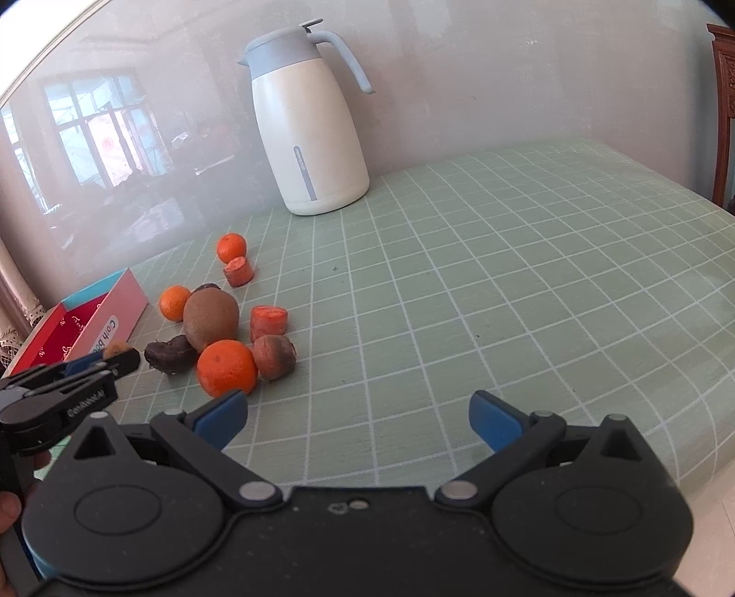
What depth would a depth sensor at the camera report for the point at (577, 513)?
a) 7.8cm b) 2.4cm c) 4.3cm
c)
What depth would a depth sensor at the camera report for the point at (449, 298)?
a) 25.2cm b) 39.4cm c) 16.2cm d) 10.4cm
a)
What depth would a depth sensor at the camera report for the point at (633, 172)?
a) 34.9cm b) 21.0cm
a)
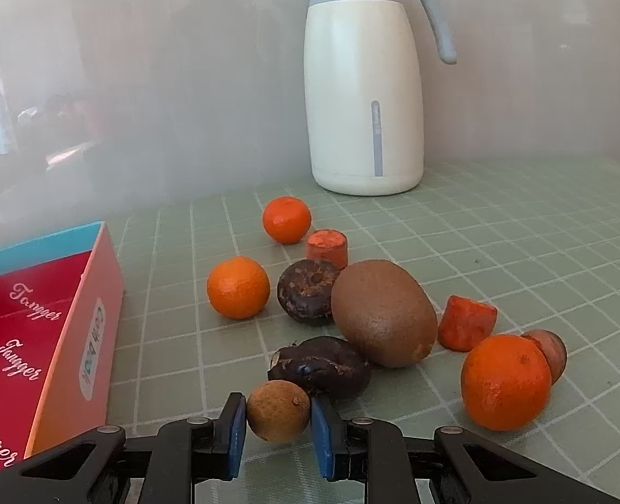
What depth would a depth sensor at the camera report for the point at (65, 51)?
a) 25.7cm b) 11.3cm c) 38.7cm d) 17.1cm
c)
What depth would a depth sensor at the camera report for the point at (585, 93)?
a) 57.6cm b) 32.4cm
a)
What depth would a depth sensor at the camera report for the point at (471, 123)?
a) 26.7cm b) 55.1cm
b)
